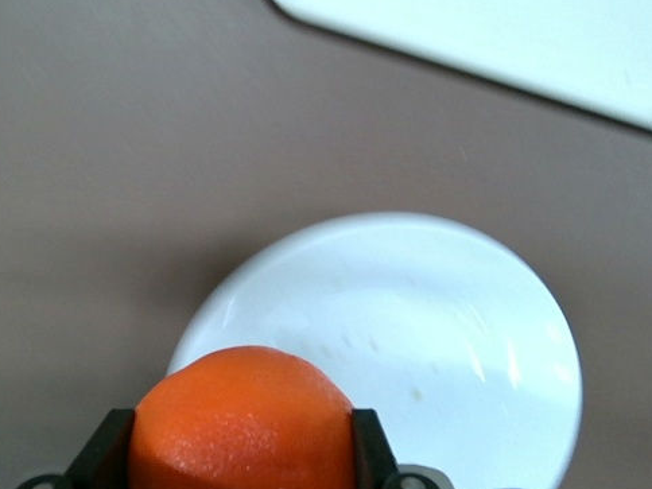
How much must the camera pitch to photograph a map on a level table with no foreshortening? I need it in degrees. 18
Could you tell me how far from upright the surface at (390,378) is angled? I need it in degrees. 87
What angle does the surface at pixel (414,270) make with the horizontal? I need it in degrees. 27
